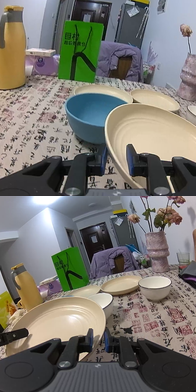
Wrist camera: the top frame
Between the spot at pixel (91,108) and the spot at pixel (48,18), the one that comes first in depth is the spot at pixel (91,108).
The blue bowl seen at (92,115) is at a depth of 0.38 m.
Behind the spot at pixel (59,179), at a greater camera distance, sits the spot at pixel (72,5), by 4.27 m.
The estimated depth of the spot at pixel (54,59) from the camera is 0.70 m.
Checking the spot at pixel (19,127) against the spot at pixel (32,35), the one with less depth is the spot at pixel (19,127).
